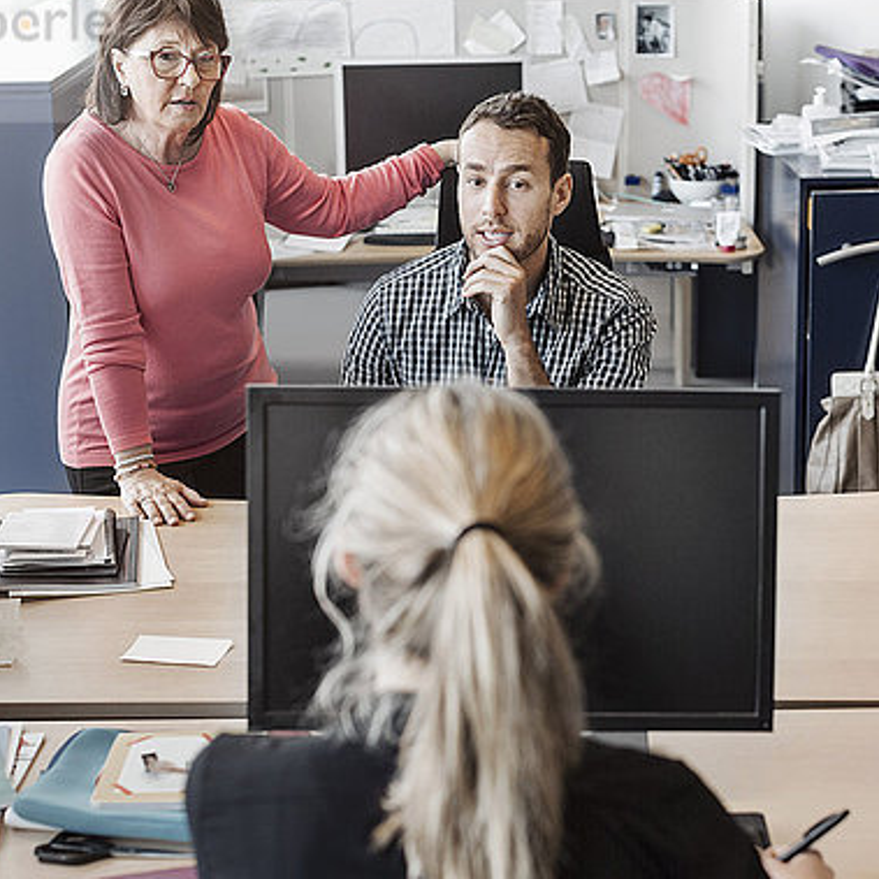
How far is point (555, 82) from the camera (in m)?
4.672
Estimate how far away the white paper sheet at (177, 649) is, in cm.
208.6
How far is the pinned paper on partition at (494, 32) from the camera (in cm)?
466.0
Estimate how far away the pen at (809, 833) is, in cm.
152.4
